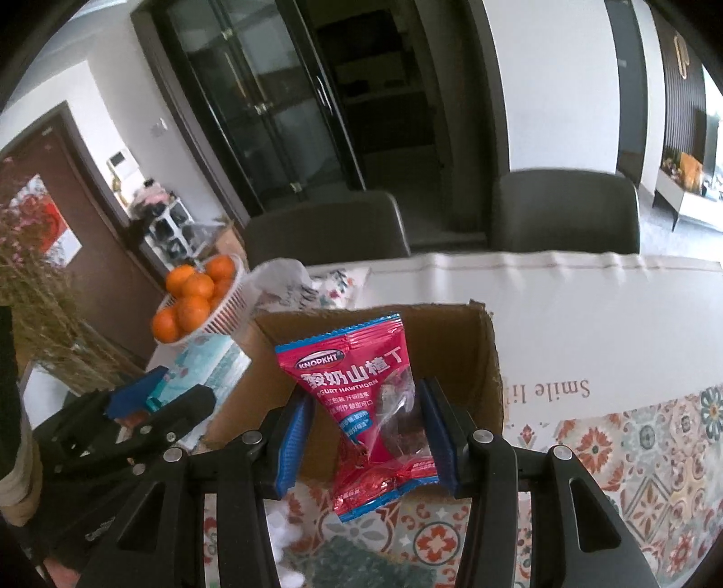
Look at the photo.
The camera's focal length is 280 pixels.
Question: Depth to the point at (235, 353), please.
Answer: 6.1 inches

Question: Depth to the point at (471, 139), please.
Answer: 44.8 inches

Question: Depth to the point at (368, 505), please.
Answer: 3.5 inches

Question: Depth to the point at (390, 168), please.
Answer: 98.0 inches

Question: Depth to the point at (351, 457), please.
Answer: 3.8 inches

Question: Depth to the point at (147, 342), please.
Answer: 62.0 inches

